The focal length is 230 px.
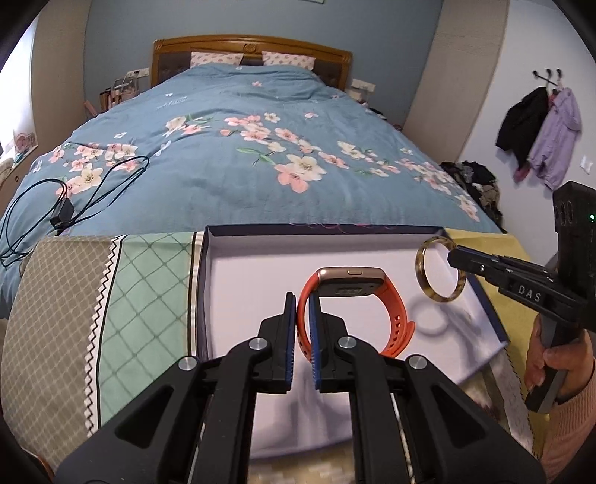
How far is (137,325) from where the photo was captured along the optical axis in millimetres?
145

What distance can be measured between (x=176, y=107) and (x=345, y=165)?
2.170ft

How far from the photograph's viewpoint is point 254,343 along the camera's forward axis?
0.255ft

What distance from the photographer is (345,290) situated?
0.14 metres

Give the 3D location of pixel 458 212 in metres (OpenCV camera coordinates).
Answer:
(0.490, -0.086, 0.588)

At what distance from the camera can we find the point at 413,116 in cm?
206.0

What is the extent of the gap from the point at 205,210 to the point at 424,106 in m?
2.50

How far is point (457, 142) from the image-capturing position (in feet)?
5.08

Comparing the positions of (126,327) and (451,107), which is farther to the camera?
(451,107)

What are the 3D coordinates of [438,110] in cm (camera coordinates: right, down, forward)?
(136.0, -128.2, 169.1)

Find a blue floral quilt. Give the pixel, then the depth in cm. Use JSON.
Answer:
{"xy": [261, 156], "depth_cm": 45.8}

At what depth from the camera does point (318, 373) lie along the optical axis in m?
0.07

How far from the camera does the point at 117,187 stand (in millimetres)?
397

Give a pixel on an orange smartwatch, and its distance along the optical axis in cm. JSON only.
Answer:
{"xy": [350, 287], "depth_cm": 14.2}

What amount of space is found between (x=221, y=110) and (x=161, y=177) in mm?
410

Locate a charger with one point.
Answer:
[63, 216]

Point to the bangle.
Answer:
(423, 276)

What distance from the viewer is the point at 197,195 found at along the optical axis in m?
0.36

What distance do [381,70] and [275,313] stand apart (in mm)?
2522

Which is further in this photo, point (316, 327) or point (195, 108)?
point (195, 108)

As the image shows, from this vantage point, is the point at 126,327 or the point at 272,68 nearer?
the point at 126,327
